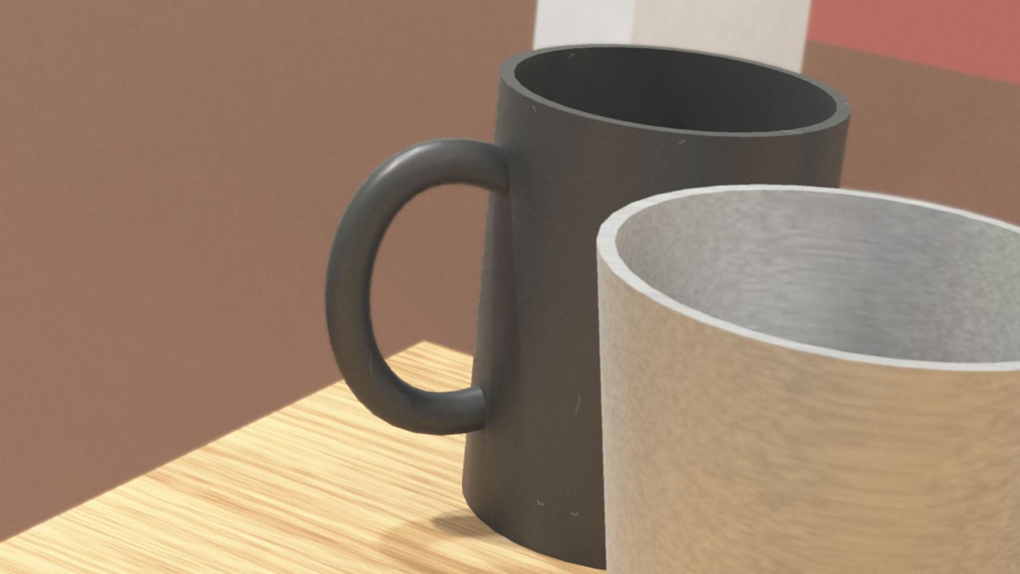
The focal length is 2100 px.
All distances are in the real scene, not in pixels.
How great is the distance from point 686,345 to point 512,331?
13.4 centimetres

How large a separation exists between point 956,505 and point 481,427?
0.17m

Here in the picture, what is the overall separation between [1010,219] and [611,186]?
3.49 meters

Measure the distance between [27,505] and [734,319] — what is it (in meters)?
2.08

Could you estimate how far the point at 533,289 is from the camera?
445 mm

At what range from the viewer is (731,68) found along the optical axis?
48.9 cm

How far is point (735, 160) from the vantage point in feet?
1.40

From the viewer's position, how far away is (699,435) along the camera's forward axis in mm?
326

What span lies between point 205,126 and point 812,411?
3644 mm

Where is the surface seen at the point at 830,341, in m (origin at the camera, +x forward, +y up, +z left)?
(0.395, -0.010, -0.060)

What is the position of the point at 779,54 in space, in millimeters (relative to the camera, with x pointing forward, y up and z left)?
(3080, 340, -395)

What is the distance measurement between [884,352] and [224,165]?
10.941 feet

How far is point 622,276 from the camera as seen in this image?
1.096 feet

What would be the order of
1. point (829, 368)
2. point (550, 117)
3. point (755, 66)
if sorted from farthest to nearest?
1. point (755, 66)
2. point (550, 117)
3. point (829, 368)

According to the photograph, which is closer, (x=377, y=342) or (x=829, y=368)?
(x=829, y=368)

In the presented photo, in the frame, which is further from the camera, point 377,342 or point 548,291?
point 377,342

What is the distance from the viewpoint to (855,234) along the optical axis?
39.1cm

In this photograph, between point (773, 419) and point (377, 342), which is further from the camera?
point (377, 342)

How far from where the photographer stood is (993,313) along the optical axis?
15.00 inches

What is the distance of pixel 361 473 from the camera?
1.609ft

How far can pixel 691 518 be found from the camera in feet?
1.09

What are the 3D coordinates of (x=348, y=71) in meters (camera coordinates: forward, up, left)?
(4.382, 0.451, 0.337)

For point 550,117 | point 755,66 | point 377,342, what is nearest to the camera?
point 550,117
